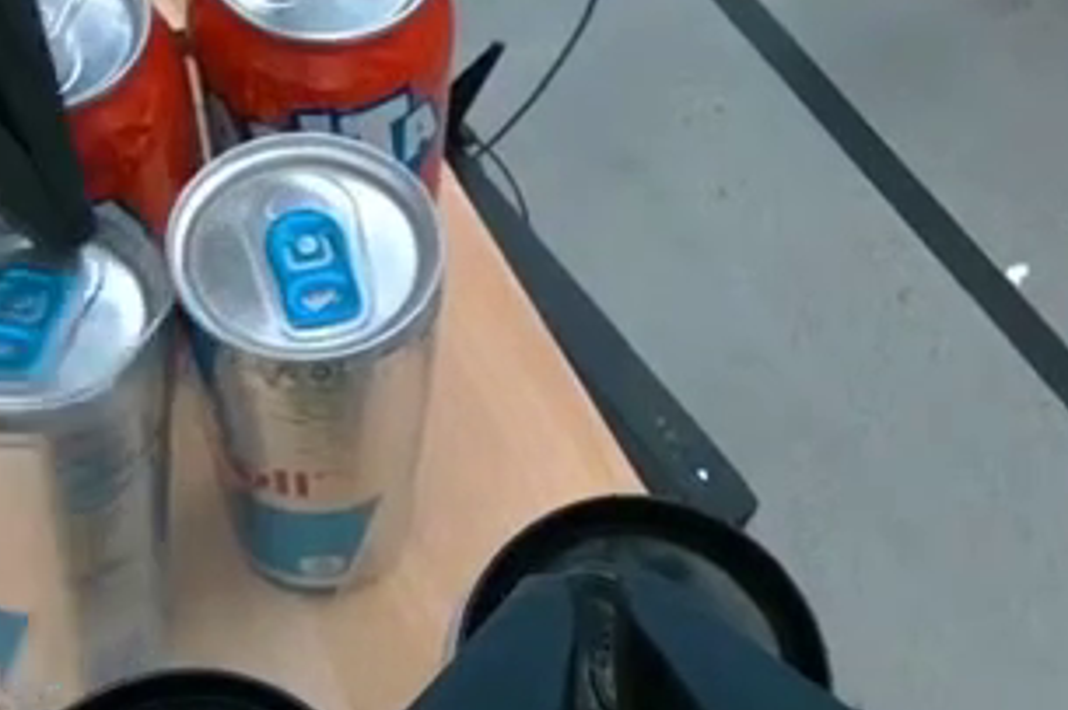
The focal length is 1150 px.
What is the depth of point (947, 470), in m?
1.503
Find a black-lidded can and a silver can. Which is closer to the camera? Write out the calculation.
Black-lidded can: at (618, 533), depth ≈ 17.7 cm
Silver can: at (306, 229), depth ≈ 21.6 cm
Comparison: 17.7 < 21.6
Closer: black-lidded can
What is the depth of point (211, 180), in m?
0.219
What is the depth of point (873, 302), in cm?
162.0
